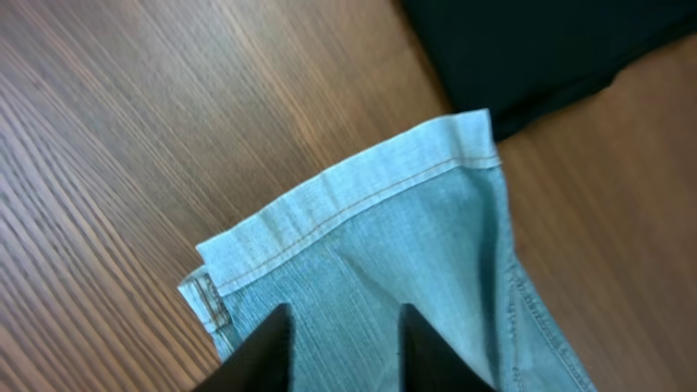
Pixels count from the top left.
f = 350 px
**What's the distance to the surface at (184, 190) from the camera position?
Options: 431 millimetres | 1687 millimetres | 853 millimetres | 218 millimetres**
218 millimetres

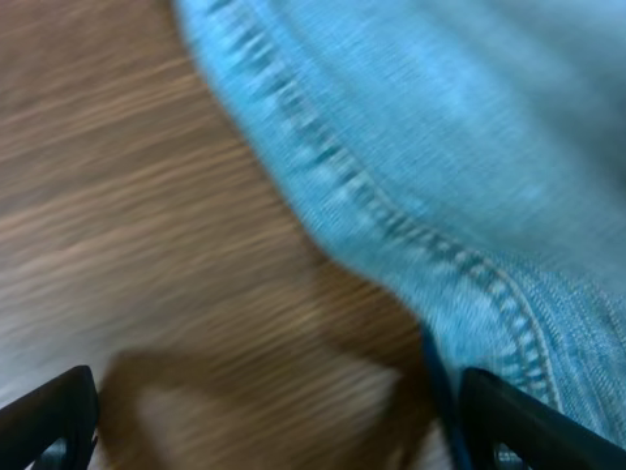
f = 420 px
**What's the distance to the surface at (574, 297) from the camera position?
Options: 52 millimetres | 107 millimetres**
107 millimetres

